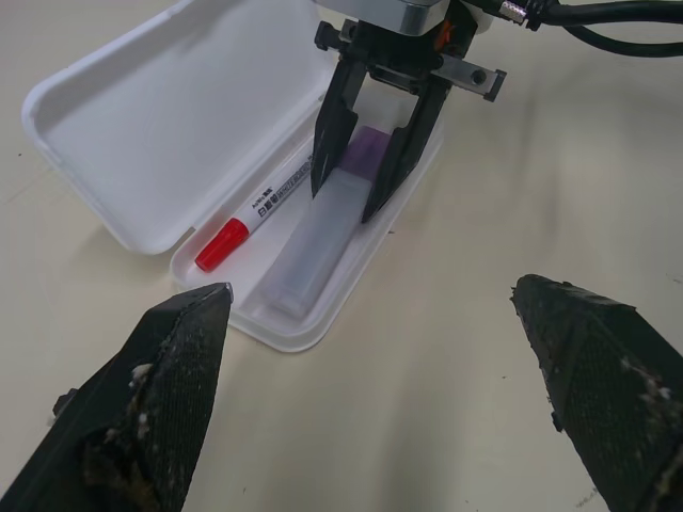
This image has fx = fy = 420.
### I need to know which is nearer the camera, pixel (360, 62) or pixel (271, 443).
Should be pixel (271, 443).

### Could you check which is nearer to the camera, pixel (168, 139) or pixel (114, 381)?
Should be pixel (114, 381).

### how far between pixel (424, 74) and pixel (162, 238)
That's roughly 15.6 cm.

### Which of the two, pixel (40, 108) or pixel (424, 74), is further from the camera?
Pixel (424, 74) is further.

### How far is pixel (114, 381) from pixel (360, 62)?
Straight line: 20.0 cm.

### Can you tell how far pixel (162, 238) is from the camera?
About 22.4 cm.

